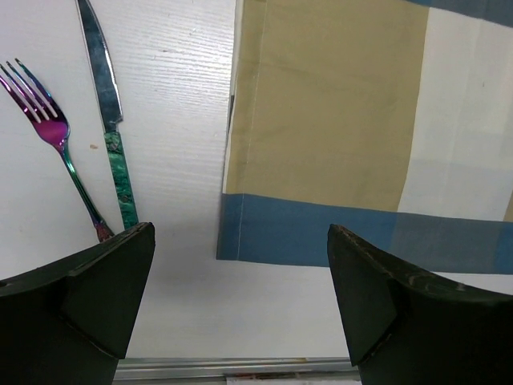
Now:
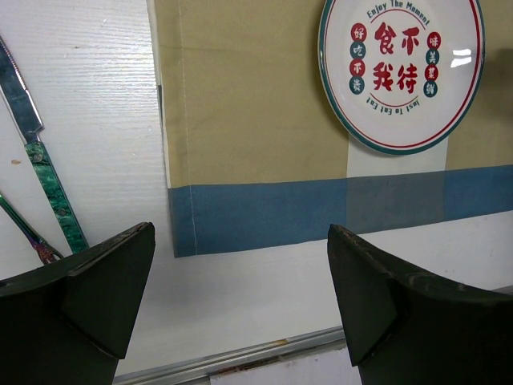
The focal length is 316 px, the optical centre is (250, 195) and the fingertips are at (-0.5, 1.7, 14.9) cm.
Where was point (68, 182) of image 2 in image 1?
[134, 173]
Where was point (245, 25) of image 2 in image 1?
[323, 48]
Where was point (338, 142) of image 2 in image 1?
[395, 175]
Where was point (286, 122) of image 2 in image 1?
[346, 147]
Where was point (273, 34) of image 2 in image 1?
[349, 61]
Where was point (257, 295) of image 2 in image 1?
[288, 310]
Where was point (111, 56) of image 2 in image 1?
[193, 62]
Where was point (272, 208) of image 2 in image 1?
[318, 229]
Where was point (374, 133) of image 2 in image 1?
[434, 173]
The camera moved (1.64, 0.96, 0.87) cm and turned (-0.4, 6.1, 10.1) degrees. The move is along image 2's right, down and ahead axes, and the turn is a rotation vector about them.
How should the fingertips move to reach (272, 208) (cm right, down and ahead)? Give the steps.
In image 1: (318, 229)
Lens distortion: small
With the camera's turn undone = (318, 229) rotated by (0.4, -6.1, -10.1) degrees = (288, 217)
Disparity in x = 288 − 272 = 16 px
Pixels from centre = 288 − 250 = 38 px
Depth = (focal length × move right − pixels from centre × move ahead) / disparity = (316 × 1.64 − 38 × 0.87) / 16 = (518.24 − 33.06) / 16 = 485.18 / 16 = 30.3 cm
Right of the camera = (x − centre x) × depth / focal length = (272 − 250) × 30.3 / 316 = 2.1 cm
Down from the camera = (y − centre y) × depth / focal length = (208 − 195) × 30.3 / 316 = 1.2 cm
From the fingertips = (right, down, depth) − fingertips = (2.1, 1.2, 30.3) − (-0.5, 1.7, 14.9) = (2.6, -0.5, 15.4) cm
Between the fingers? no
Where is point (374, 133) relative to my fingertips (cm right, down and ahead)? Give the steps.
In image 1: (434, 173)
Lens distortion: small, but the shift is too small to rely on once the turn is undone
Estimated depth ≈ 32.1 cm
Right of the camera = (x − centre x) × depth / focal length = (374 − 250) × 32.1 / 316 = 12.6 cm
Down from the camera = (y − centre y) × depth / focal length = (133 − 195) × 32.1 / 316 = -6.3 cm
From the fingertips = (right, down, depth) − fingertips = (12.6, -6.3, 32.1) − (-0.5, 1.7, 14.9) = (13.1, -8.0, 17.2) cm
Between the fingers? no
